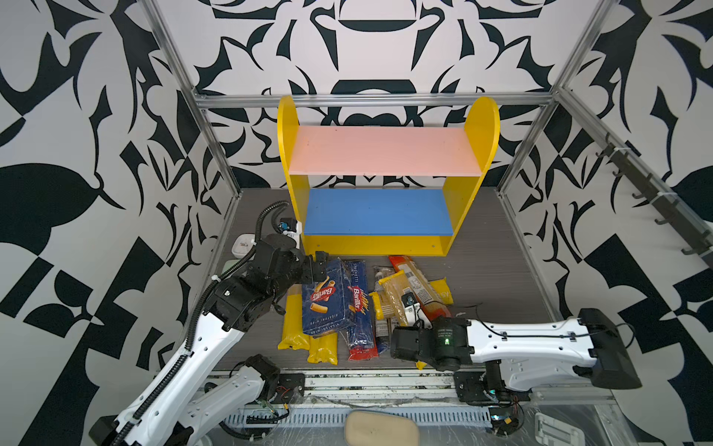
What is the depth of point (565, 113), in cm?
86.6
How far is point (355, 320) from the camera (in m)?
0.794
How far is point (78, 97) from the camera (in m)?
0.565
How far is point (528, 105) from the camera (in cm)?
98.6
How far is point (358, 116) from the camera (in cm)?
102.1
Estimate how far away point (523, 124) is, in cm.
103.6
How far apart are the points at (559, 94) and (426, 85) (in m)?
0.425
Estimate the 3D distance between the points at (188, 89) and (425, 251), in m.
0.967
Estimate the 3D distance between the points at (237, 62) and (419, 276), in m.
0.875
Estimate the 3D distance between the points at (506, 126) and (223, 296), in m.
1.062
